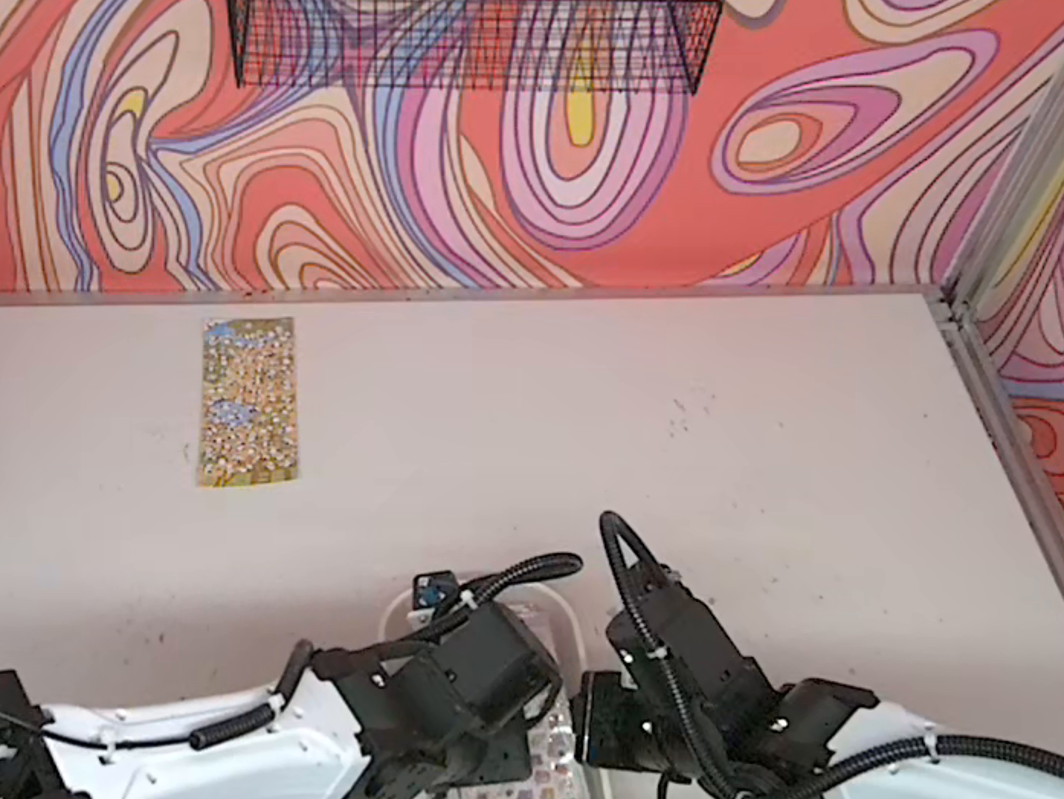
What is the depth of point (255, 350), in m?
1.177
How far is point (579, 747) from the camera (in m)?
0.776
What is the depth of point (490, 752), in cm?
76.4
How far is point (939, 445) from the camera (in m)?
1.104
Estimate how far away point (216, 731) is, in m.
0.532
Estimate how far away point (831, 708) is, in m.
0.637
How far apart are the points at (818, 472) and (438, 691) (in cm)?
58.3
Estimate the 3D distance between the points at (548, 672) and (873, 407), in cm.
63.1
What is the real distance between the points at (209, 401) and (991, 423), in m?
0.799
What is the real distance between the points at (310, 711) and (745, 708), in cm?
27.6
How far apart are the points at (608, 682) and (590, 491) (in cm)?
31.0
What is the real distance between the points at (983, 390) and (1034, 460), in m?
0.092
